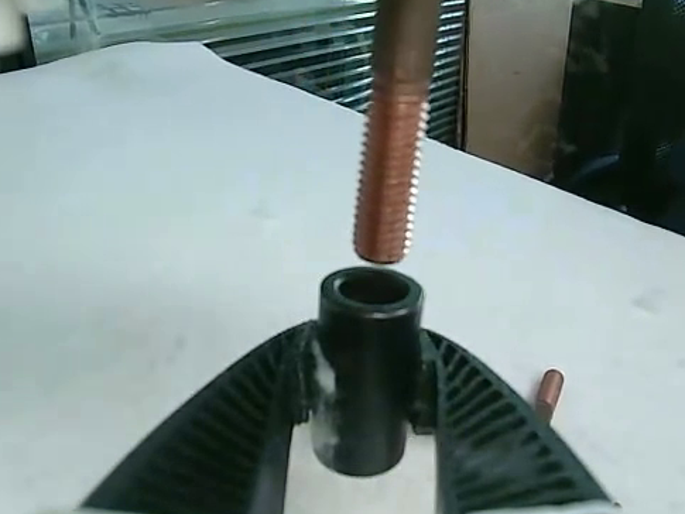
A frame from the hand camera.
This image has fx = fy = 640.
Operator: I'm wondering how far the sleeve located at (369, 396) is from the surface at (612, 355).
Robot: 242 millimeters
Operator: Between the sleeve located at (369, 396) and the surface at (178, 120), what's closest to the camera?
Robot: The sleeve located at (369, 396)
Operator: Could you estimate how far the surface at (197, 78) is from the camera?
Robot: 652 millimeters
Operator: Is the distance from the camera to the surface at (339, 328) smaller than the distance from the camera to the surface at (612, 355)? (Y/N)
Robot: Y
